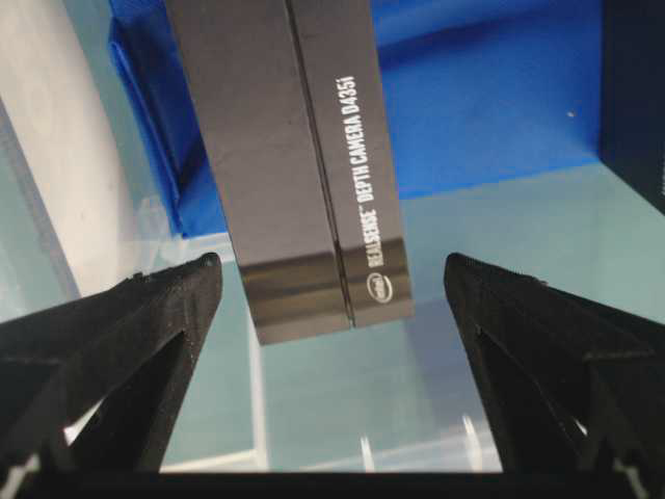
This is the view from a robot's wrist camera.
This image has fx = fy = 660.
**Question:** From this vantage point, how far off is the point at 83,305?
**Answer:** 4.8 inches.

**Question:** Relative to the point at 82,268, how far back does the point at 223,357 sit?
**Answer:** 6.4 inches.

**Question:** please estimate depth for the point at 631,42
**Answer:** 9.9 inches.

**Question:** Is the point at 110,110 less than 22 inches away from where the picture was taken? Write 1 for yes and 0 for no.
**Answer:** 1

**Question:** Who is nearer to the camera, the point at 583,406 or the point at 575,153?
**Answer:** The point at 583,406.

